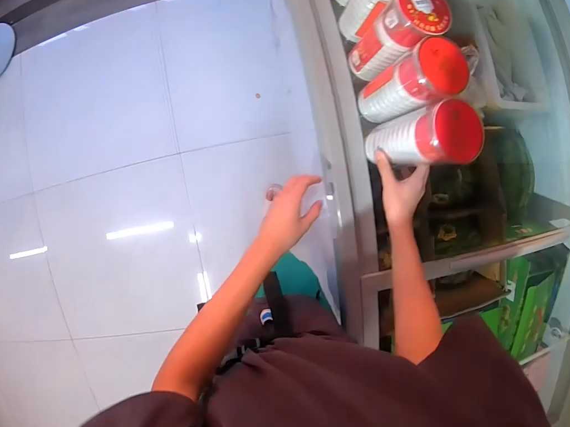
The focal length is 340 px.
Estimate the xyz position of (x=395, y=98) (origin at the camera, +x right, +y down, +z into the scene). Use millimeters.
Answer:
(183, -188, 520)

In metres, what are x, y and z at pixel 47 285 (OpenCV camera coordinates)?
(-1.186, 0.352, 1.401)

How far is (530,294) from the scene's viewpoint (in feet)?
2.677

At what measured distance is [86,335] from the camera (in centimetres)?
140.5

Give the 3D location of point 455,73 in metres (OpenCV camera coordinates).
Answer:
(0.239, -0.192, 0.402)

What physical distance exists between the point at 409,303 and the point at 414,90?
0.318m

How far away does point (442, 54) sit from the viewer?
0.394 m

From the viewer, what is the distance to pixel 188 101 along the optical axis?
1.410 metres

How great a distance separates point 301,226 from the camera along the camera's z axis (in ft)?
1.774

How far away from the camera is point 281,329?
1.781 feet

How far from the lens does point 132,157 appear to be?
1.385 meters

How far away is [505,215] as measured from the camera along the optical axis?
2.728ft

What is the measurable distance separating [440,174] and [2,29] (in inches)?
84.99

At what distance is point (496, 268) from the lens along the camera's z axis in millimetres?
922
